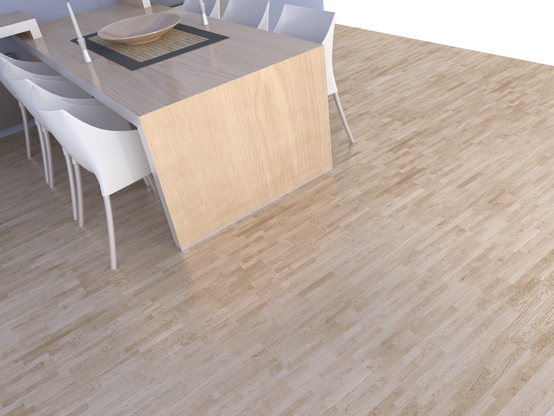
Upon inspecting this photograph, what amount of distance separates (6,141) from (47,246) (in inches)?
65.1

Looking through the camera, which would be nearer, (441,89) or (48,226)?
(48,226)

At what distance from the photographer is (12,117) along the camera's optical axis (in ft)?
12.2

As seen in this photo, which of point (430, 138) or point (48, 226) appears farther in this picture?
point (430, 138)

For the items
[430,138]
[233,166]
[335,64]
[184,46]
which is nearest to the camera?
[233,166]

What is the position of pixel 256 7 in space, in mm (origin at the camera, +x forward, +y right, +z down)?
(3164, -137, -1322)

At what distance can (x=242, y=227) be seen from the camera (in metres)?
2.44

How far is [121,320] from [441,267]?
1.37 meters

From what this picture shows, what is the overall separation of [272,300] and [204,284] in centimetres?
34

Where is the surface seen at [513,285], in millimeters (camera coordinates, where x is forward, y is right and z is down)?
(1906, 938, 306)

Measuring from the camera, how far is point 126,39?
2.66 metres

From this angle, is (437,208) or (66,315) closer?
(66,315)

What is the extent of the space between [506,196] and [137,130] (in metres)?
1.79

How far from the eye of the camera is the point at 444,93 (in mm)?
3408

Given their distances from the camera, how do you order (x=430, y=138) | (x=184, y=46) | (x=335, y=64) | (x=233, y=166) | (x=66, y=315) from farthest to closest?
(x=335, y=64), (x=430, y=138), (x=184, y=46), (x=233, y=166), (x=66, y=315)

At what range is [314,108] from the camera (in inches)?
98.3

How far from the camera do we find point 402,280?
2000 millimetres

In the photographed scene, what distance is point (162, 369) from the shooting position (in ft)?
5.88

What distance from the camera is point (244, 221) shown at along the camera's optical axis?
2.48 metres

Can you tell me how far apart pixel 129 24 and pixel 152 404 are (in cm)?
231

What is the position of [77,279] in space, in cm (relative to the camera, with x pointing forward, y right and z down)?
(227, -95, 34)

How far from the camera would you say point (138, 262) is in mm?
2319

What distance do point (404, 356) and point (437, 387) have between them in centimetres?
15
